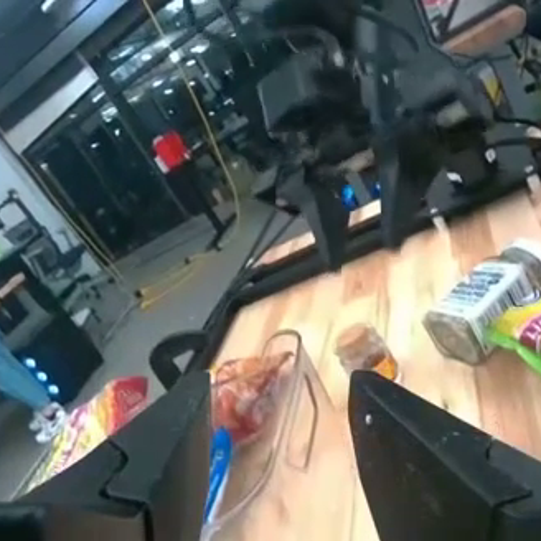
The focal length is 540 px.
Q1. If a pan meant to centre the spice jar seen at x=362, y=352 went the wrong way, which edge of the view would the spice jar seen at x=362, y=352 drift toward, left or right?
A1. right

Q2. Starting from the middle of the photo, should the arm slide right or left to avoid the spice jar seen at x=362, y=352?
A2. left

